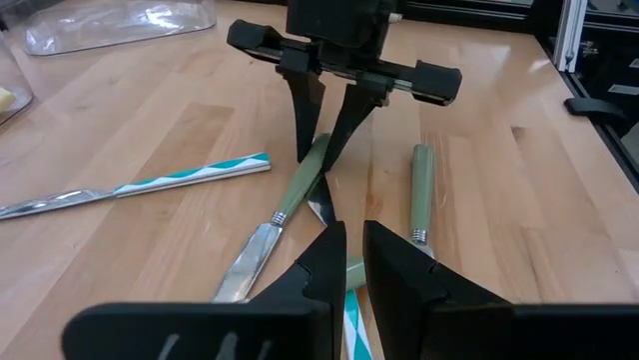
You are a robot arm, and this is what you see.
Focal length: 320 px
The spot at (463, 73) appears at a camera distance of 39.7 cm.
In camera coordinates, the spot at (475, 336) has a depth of 4.1 cm.
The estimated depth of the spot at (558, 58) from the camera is 41.7 cm.
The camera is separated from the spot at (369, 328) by 18.7 cm.
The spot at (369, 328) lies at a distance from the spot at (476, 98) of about 28.8 cm.
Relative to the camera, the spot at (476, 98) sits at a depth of 36.0 cm.
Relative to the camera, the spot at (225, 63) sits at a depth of 38.6 cm.
